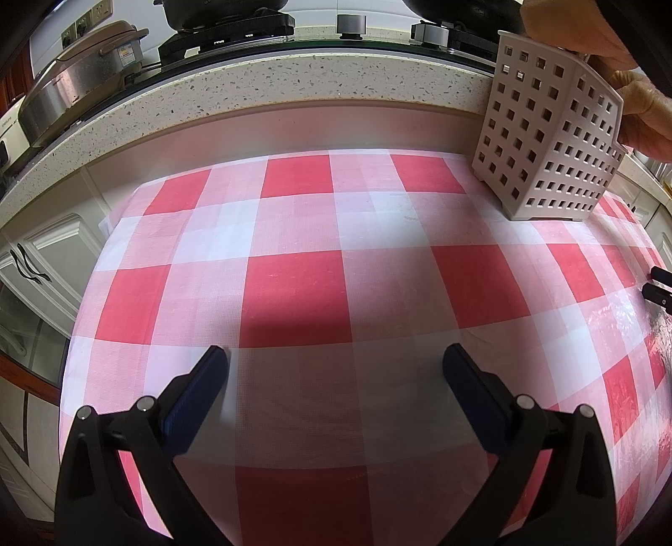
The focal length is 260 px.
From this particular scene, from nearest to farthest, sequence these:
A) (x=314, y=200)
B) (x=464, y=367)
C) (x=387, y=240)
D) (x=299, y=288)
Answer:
(x=464, y=367)
(x=299, y=288)
(x=387, y=240)
(x=314, y=200)

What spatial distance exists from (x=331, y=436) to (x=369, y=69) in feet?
0.75

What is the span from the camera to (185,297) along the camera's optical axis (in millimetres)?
133

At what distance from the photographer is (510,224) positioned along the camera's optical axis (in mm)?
171

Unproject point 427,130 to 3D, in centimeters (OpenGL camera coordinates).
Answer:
(8.8, 13.9, -20.8)

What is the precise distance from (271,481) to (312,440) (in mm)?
27

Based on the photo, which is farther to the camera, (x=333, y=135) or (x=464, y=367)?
(x=333, y=135)

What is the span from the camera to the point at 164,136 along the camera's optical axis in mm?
177

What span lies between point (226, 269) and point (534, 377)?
188mm

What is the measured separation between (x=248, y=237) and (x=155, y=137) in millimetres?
154

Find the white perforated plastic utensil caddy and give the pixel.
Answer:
(546, 151)

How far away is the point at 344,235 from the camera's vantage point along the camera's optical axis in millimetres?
160

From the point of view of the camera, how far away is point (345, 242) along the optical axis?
0.16m

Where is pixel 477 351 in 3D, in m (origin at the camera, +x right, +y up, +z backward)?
(0.073, -0.039, -0.115)

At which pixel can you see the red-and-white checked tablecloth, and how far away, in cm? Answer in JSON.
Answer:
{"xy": [293, 294], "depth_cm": 13.6}

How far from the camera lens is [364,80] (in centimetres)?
15.3

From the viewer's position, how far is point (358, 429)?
0.10 metres

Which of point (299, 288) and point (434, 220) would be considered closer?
point (299, 288)

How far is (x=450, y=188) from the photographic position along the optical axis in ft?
0.64
